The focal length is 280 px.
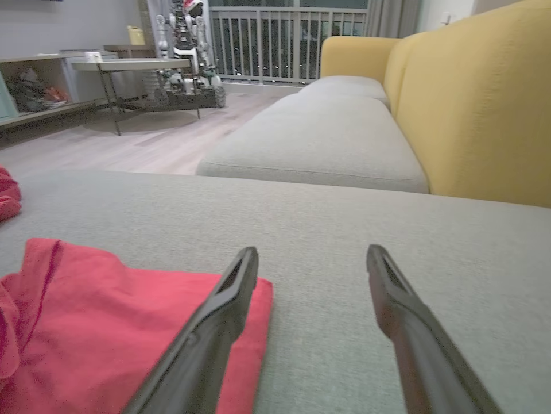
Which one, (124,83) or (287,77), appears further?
(287,77)

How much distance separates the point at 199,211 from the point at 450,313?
0.300 m

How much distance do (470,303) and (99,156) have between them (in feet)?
6.583

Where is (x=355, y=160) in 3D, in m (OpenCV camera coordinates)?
(0.184, -0.106, 0.646)

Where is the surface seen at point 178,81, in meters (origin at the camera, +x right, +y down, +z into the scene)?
(-0.979, -1.264, 3.095)

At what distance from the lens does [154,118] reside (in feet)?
8.720

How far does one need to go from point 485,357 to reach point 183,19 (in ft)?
10.787

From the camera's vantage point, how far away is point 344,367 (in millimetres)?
182

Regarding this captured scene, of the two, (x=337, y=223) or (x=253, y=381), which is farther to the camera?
(x=337, y=223)

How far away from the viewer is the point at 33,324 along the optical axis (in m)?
0.189

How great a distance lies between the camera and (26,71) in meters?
2.277

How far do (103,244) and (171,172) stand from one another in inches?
51.51

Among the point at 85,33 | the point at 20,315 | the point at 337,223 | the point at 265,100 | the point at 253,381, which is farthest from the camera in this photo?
the point at 265,100

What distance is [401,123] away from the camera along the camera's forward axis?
1.192 meters

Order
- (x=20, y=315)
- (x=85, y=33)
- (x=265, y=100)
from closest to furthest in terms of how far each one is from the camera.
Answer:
(x=20, y=315), (x=85, y=33), (x=265, y=100)

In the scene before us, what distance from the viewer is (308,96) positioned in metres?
1.335

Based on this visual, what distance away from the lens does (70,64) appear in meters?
2.283

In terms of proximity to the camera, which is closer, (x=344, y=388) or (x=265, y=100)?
(x=344, y=388)

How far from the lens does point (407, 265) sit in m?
0.265

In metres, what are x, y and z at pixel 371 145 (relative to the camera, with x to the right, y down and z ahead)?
(0.246, -0.157, 0.718)

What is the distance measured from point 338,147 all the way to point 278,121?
27.7 centimetres

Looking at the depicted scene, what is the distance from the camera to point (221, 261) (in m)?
0.283

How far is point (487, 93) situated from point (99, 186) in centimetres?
67.5
